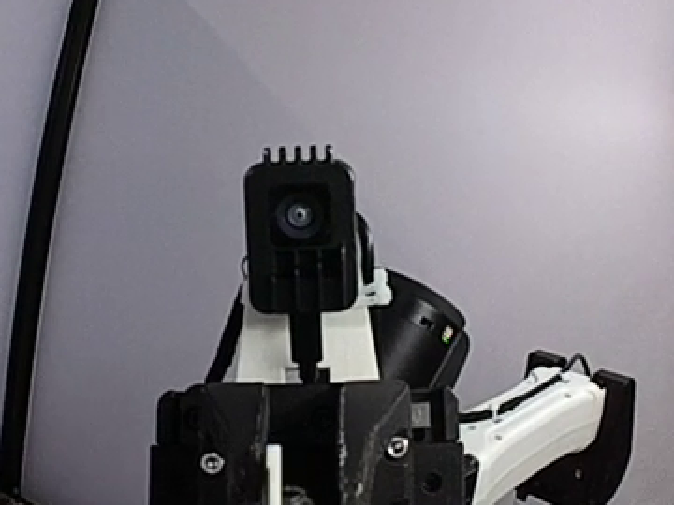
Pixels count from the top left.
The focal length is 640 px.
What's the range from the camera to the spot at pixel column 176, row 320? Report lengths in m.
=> approx. 0.884 m
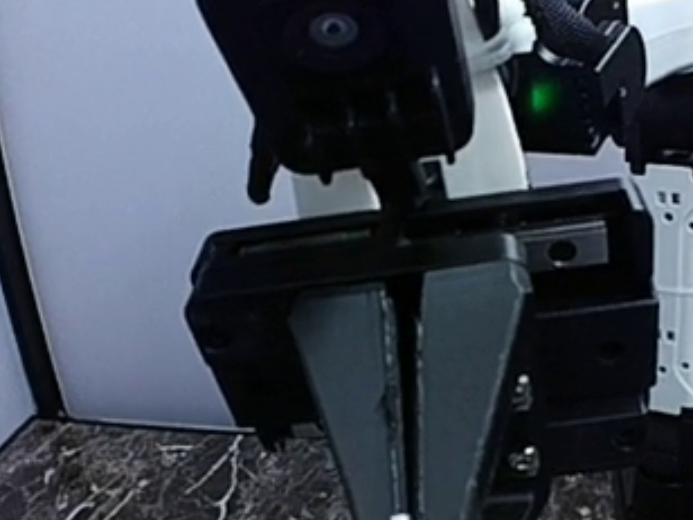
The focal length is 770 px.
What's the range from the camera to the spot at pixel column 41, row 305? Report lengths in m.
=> approx. 0.997 m
